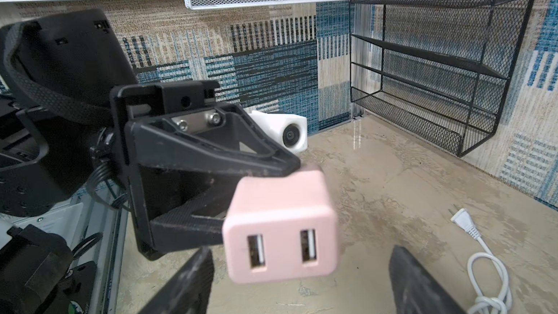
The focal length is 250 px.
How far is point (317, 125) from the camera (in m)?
0.834
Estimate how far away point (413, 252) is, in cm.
39.1
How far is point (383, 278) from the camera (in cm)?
35.8
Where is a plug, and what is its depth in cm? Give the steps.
Pixel: (280, 223)
Endpoints: (222, 232), (337, 217)
Size in the image = √((337 - 222)² + (232 - 217)²) = 116 px
True size ≈ 4.0 cm
Distance = focal length × true size / size in the image = 250 × 4.0 / 116 = 8.6 cm
